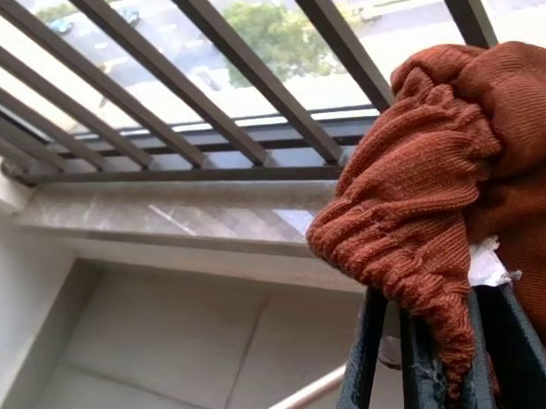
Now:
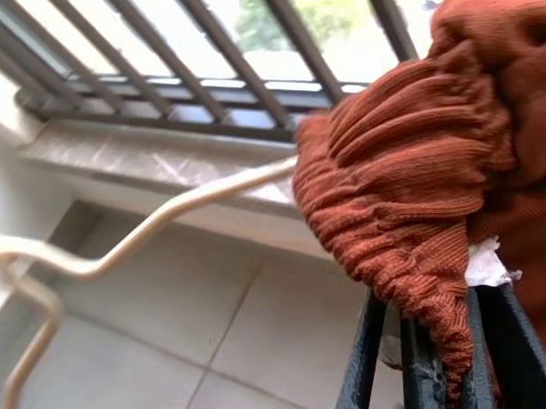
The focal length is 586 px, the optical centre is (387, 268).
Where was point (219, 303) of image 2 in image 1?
[227, 347]
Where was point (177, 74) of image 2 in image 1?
[148, 125]
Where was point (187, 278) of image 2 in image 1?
[194, 324]
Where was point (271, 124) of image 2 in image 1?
[250, 163]
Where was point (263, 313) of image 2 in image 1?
[272, 350]
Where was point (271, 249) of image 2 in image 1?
[272, 285]
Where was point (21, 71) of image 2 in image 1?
[2, 141]
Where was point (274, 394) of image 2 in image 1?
out of view
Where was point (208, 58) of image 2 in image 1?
[173, 106]
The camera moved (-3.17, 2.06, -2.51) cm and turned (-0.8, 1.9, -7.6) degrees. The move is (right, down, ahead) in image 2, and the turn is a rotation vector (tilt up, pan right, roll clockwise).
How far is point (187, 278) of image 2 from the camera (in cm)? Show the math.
In image 1: (194, 324)
Lens distortion: small
Without the rotation = (194, 324) rotated by (0.8, -1.9, 7.6) degrees = (167, 289)
Shift in x = 167 - 187 = -20 px
Pixels from centre = 167 - 387 = -220 px
Depth = (focal length * move right - pixels from centre * move ahead) / shift = (586 * (-3.17) - (-220) * (-2.51)) / (-20) = (-1857.62 - 552.2) / (-20) = -2409.82 / (-20) = 120.5 cm
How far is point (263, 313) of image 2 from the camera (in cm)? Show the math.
In image 1: (272, 350)
Lens distortion: small
Without the rotation = (272, 350) rotated by (0.8, -1.9, 7.6) degrees = (243, 325)
Shift in x = 243 - 263 = -20 px
Pixels from centre = 243 - 387 = -144 px
Depth = (focal length * move right - pixels from centre * move ahead) / shift = (586 * (-3.17) - (-144) * (-2.51)) / (-20) = (-1857.62 - 361.44) / (-20) = -2219.06 / (-20) = 111.0 cm
